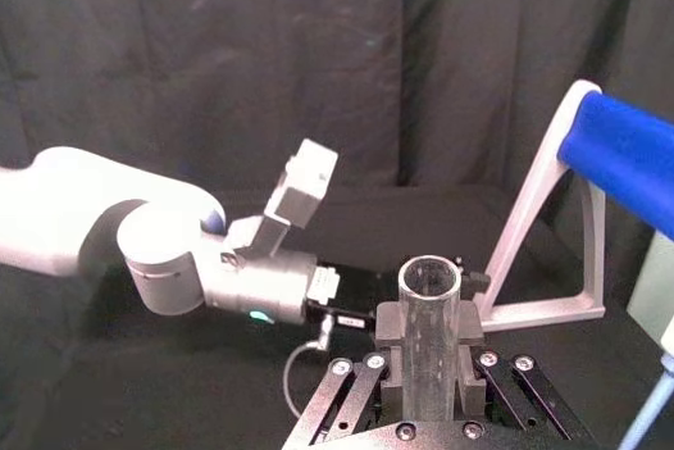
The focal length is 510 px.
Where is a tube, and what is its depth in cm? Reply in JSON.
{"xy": [428, 277], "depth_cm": 14.1}
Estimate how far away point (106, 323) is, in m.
0.521
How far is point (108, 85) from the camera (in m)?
0.755
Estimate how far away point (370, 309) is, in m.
0.397
